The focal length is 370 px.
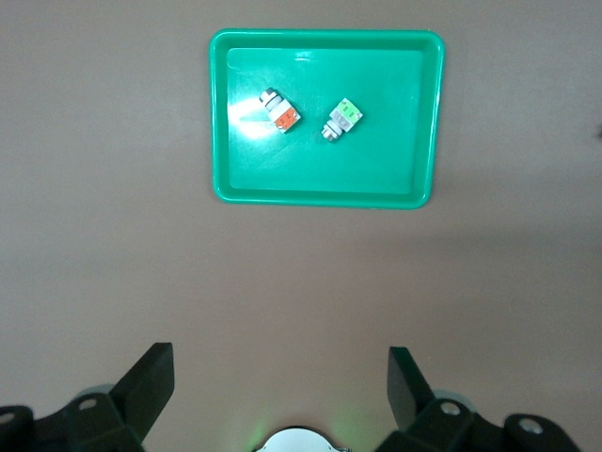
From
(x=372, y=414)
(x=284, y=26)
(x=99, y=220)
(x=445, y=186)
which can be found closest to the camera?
(x=284, y=26)

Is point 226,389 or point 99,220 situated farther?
point 226,389

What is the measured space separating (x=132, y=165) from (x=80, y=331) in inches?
13.18

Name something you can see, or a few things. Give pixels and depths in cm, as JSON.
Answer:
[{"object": "pale orange-block button", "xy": [279, 112], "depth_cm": 53.6}, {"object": "pale green-block button", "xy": [342, 120], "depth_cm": 53.2}, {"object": "green tray", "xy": [376, 169], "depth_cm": 57.5}]

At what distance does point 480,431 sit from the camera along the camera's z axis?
0.331 feet

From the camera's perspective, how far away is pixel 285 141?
57.3 cm

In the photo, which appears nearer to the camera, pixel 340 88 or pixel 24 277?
pixel 340 88

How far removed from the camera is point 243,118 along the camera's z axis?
1.862 feet

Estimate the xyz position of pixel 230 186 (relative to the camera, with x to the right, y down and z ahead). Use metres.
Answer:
(-0.119, -0.070, 0.593)

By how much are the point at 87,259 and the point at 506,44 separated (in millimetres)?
757

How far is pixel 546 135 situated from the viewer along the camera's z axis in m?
0.548

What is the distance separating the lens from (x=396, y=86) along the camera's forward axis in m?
0.544

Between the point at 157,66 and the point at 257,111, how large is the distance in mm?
167

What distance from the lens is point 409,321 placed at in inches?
24.90

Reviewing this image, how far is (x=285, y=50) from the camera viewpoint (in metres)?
0.541

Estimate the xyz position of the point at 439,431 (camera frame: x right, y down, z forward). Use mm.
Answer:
(36, 53, 95)

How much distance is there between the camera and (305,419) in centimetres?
69.3

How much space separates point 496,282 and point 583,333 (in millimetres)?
182
